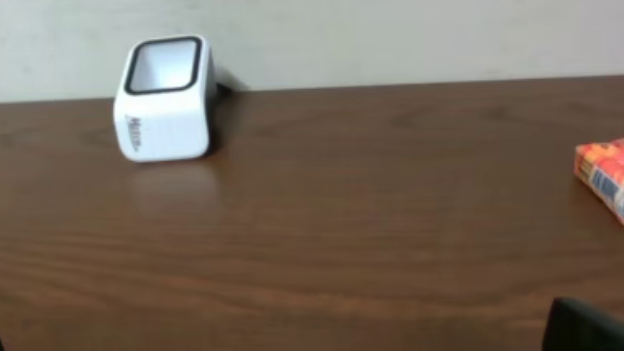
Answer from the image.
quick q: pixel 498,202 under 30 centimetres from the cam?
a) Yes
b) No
b)
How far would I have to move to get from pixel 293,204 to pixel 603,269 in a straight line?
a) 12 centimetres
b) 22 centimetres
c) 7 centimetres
b)
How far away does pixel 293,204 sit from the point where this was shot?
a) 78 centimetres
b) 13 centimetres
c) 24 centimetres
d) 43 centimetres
d)
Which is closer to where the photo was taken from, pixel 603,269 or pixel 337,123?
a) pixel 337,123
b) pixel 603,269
b)
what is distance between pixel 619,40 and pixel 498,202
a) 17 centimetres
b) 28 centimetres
b)
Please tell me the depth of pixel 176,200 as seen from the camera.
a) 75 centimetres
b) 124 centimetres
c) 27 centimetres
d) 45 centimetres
d)
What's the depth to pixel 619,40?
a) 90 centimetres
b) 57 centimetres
b)
